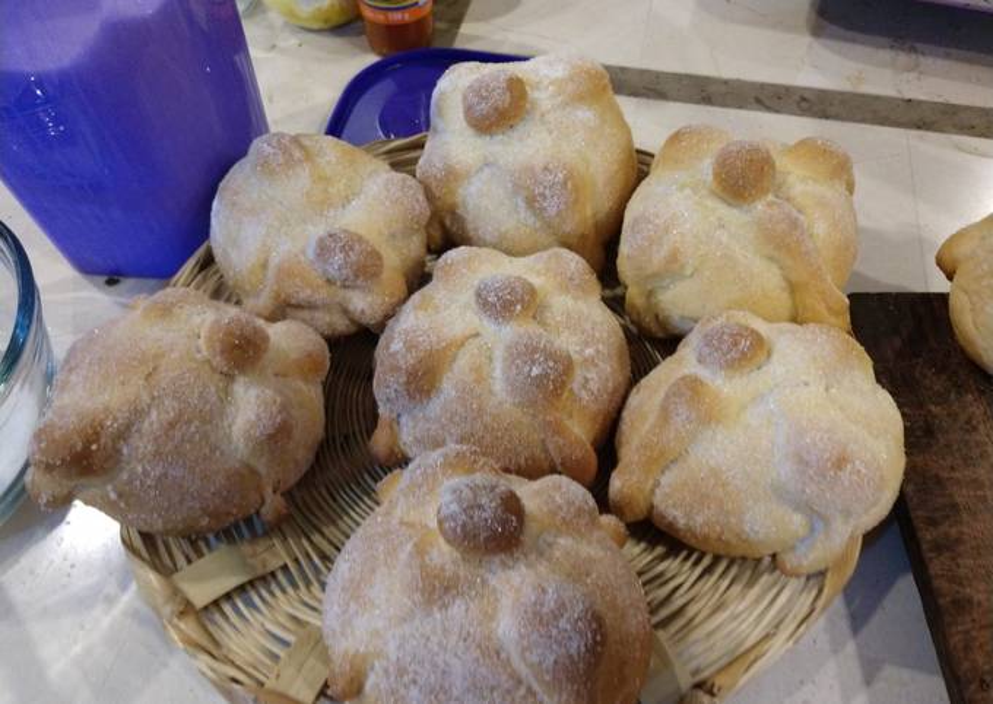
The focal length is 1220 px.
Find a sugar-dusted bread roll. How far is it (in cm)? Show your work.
Pixel: (183, 416)
Opposite edges: (31, 457), (326, 373)
Apparent size = sqrt((326 - 31)^2 + (457 - 373)^2) = 307 px
Actual size: about 10.8 cm
Depth = focal length * actual size / apparent size = 1220 * 10.8 / 307 = 42.9 cm
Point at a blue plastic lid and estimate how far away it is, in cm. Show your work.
Pixel: (397, 94)
Opposite edges: (326, 133), (520, 56)
Apparent size = sqrt((520 - 326)^2 + (133 - 56)^2) = 209 px
Actual size: about 10.4 cm
Depth = focal length * actual size / apparent size = 1220 * 10.4 / 209 = 60.7 cm
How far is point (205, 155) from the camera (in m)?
0.497
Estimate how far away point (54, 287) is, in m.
0.554
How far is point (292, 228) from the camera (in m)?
0.467
